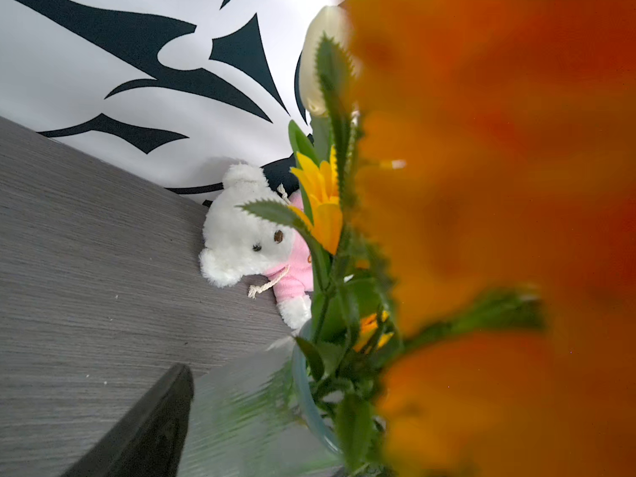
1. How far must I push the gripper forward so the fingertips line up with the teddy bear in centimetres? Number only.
23.5
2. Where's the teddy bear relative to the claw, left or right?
left
